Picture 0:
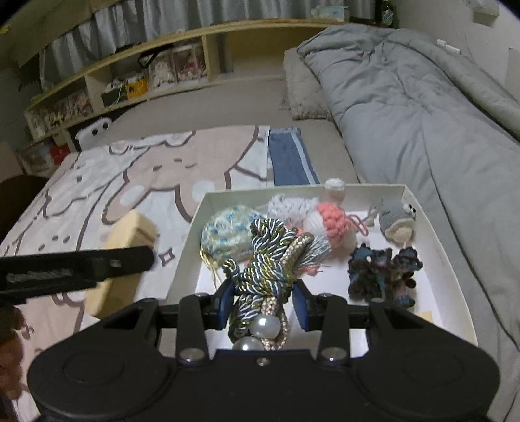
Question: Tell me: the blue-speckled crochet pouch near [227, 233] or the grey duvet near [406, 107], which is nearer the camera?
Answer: blue-speckled crochet pouch

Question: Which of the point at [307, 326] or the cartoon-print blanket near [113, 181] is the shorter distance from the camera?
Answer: point at [307, 326]

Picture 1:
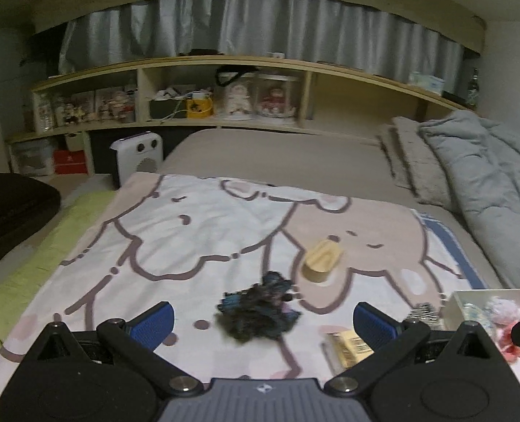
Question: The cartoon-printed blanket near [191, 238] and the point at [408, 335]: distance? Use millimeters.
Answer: 413

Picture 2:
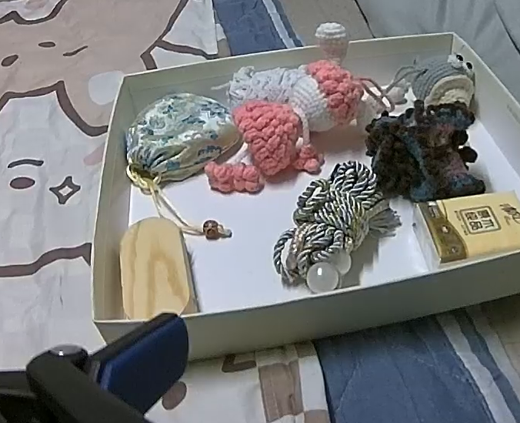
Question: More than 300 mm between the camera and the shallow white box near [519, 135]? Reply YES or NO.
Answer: YES

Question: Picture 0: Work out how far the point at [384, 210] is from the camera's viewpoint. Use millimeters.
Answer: 308

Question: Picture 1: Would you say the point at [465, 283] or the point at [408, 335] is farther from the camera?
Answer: point at [465, 283]

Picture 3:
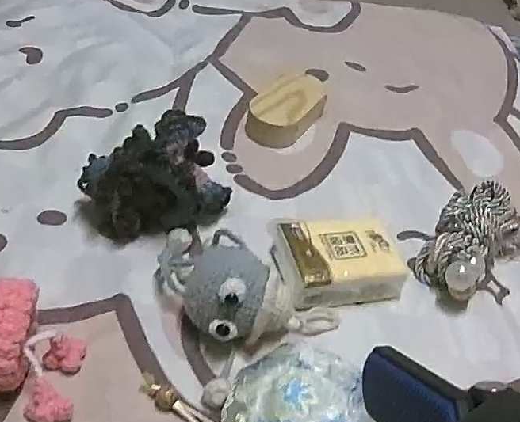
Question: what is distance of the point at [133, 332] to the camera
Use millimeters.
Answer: 320

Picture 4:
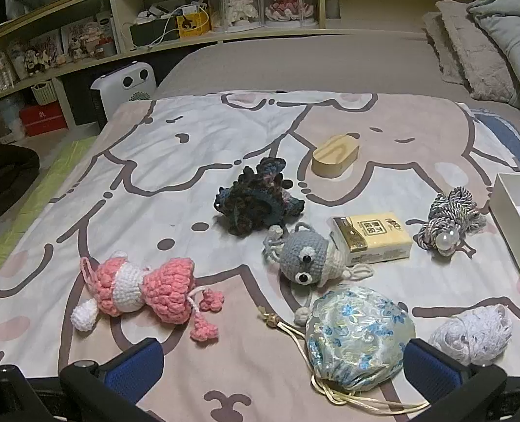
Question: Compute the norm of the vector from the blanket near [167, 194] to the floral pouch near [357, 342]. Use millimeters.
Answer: 315

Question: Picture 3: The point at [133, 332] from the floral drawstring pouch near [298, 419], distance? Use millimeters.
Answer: 108

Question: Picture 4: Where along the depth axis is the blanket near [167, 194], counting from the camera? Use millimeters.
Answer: 470

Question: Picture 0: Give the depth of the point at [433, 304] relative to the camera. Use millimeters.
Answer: 234

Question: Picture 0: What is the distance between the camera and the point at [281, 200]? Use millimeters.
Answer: 342

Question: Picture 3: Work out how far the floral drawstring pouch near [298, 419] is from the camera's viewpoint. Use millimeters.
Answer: 269

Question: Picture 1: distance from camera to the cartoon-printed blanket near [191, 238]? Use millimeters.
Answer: 453

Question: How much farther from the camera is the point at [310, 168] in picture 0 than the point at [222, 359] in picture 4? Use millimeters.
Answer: 193

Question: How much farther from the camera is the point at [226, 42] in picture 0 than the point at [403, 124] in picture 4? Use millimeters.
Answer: 437

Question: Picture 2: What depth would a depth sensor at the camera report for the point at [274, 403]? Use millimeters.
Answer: 301

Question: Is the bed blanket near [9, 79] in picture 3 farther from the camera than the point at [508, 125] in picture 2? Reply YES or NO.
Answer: YES

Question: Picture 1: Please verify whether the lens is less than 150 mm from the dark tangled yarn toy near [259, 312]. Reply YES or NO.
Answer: NO

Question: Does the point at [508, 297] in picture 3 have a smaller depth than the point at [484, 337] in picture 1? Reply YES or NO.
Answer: NO

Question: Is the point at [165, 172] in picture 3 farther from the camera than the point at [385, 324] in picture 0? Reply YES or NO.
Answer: YES

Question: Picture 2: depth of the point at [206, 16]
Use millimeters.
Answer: 642

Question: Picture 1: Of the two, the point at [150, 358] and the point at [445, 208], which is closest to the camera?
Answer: point at [150, 358]

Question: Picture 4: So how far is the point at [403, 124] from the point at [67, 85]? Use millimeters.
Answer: 1304

